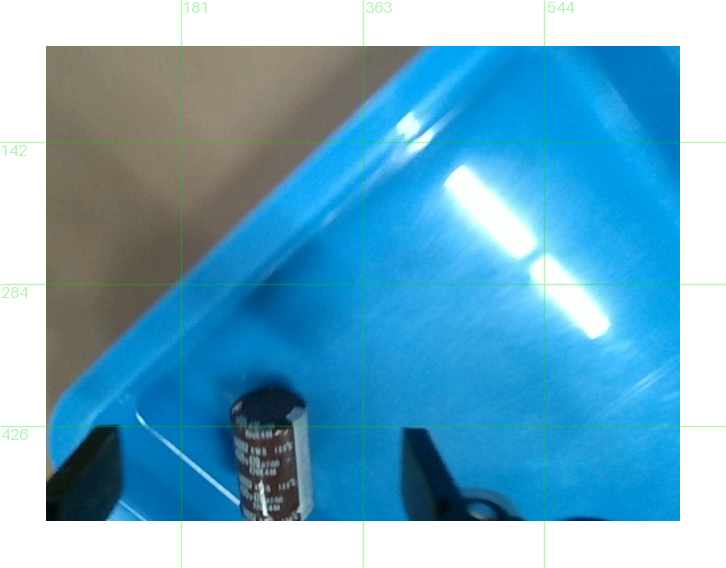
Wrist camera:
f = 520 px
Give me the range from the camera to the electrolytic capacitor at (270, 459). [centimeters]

about 19.5cm

